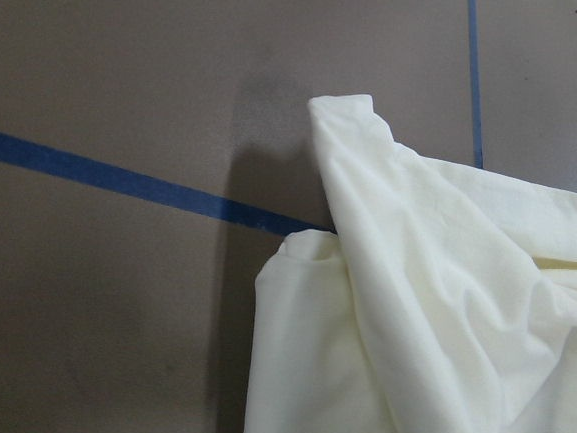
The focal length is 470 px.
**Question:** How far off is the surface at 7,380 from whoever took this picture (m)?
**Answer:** 0.145 m

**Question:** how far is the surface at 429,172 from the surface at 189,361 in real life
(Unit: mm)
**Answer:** 148 mm

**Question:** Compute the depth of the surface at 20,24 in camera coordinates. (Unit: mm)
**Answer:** 168 mm

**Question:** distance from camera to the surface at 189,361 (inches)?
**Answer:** 7.0 in

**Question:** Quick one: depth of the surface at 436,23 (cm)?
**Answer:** 32.8 cm

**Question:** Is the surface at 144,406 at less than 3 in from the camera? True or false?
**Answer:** false

